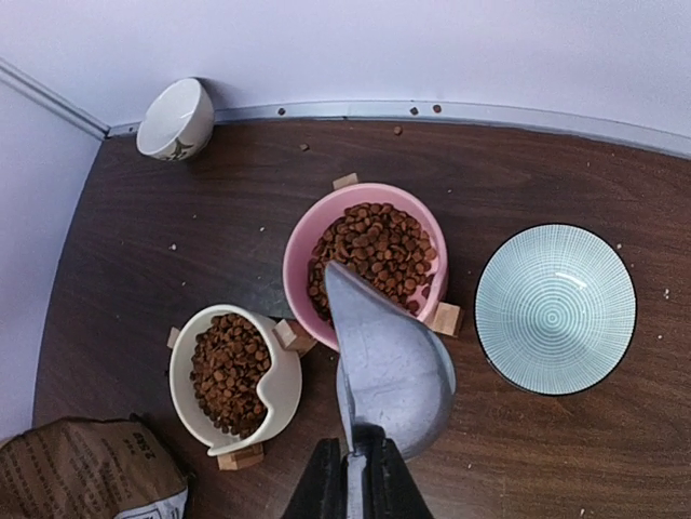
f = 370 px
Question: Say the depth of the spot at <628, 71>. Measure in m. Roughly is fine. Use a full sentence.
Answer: In this image, the depth of the spot at <628, 71> is roughly 0.21 meters.

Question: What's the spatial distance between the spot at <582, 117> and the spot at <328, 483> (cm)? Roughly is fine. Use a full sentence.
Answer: The distance from the spot at <582, 117> to the spot at <328, 483> is 37 centimeters.

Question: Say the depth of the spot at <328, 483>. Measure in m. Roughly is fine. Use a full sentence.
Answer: The spot at <328, 483> has a depth from the camera of 0.07 meters.

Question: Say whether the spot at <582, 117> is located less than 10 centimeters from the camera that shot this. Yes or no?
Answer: no

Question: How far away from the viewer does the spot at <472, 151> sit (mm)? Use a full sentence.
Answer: In camera coordinates, the spot at <472, 151> has a depth of 318 millimeters.

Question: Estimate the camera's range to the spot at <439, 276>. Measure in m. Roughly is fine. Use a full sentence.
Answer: The spot at <439, 276> lies at roughly 0.22 meters from the camera.

